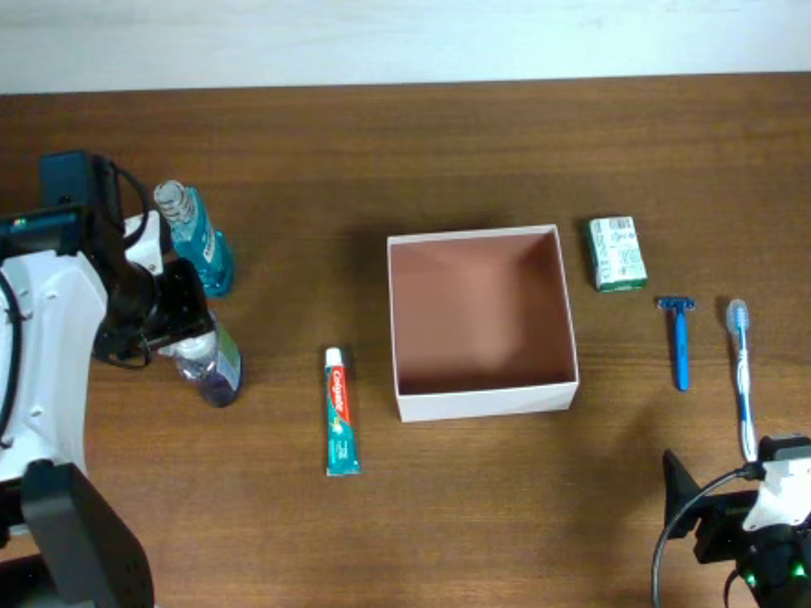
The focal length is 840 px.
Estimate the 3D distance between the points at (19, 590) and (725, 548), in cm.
54.7
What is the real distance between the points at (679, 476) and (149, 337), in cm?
48.5
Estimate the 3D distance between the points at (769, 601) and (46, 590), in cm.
52.6
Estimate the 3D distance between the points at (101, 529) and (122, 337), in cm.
32.4
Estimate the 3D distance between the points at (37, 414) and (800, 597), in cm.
53.3
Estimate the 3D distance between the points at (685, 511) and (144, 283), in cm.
49.2
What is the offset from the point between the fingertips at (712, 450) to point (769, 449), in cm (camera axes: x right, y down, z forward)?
5.1, -0.3, -1.0
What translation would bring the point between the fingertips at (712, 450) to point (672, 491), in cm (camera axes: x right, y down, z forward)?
-4.6, 3.3, -2.8
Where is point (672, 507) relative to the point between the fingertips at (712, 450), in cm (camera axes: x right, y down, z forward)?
-4.7, 4.7, -3.5
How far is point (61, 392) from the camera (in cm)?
49.4
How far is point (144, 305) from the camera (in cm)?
69.5
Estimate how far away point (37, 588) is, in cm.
46.2
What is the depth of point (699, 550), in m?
0.733
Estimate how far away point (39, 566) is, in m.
0.473
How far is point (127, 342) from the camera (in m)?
0.742
